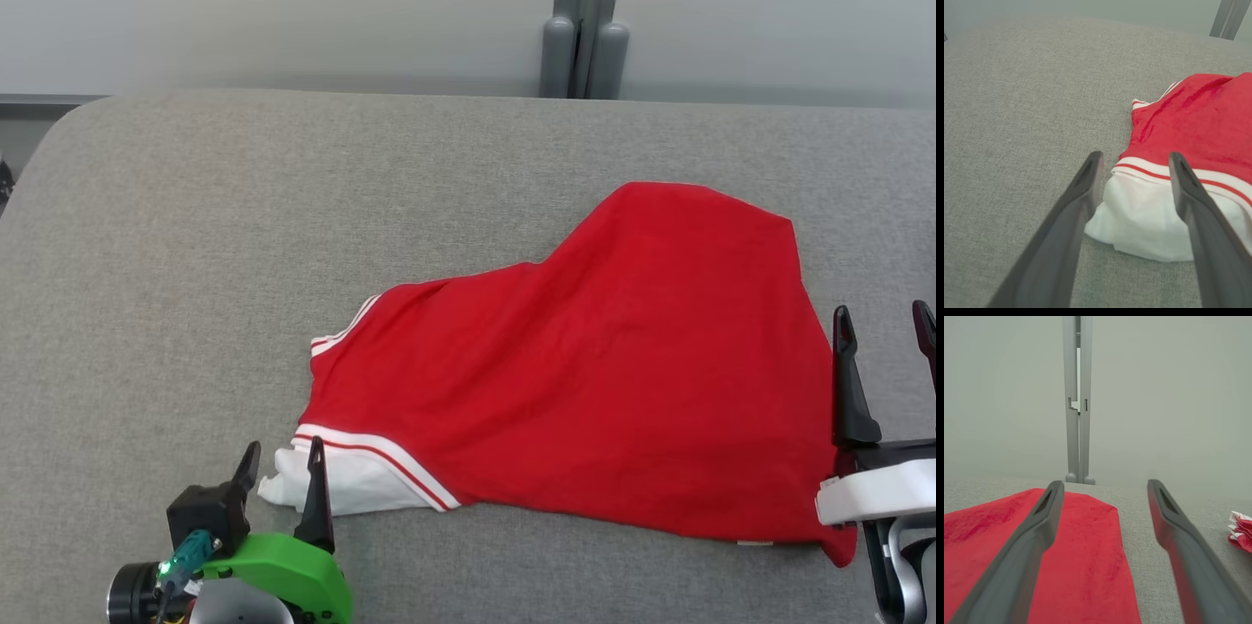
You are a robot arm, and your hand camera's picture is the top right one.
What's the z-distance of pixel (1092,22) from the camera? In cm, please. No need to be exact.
about 35cm
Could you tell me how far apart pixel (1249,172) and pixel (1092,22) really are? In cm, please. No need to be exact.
about 35cm
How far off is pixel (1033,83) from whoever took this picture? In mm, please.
about 244mm
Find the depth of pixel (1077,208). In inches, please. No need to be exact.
about 3in
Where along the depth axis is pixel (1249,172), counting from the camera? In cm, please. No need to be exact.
about 14cm
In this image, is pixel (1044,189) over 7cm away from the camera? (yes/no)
yes
